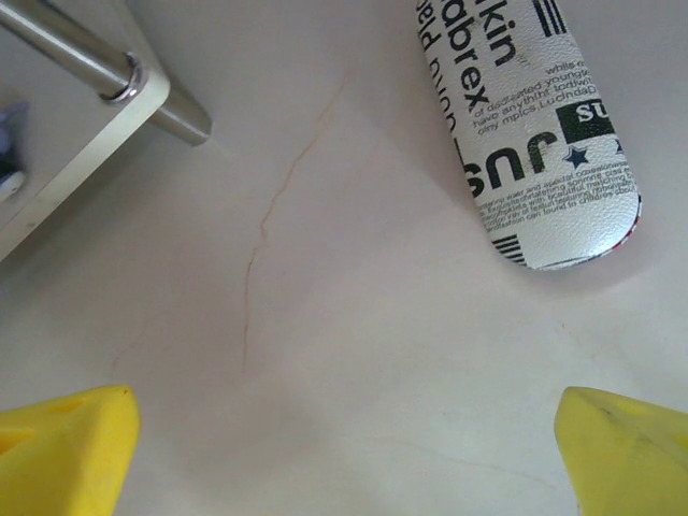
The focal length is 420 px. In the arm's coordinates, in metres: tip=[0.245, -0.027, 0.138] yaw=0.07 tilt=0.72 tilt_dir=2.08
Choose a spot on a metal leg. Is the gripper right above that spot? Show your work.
Metal leg: pixel (105, 69)
Where the gripper would land: (434, 367)
Gap right in the image ~ -0.144 m
Gap up in the image ~ 0.145 m
Image right, in the arm's axes = (cos(yaw), sin(yaw)) = (cos(0.07), sin(0.07)) = (0.998, 0.070)
Image up, in the arm's axes = (-sin(yaw), cos(yaw)) = (-0.070, 0.998)
Move = gap right * image right + gap up * image up = -0.144 * (0.998, 0.070) + 0.145 * (-0.070, 0.998) = (-0.154, 0.135) m
Goal = tip + move = (0.245, -0.027) + (-0.154, 0.135) = (0.091, 0.108) m
Distance to move = sqrt((-0.154)**2 + 0.135**2) = 0.205 m
Lined up (within 0.02 m)? 0.205 >= 0.02, so no
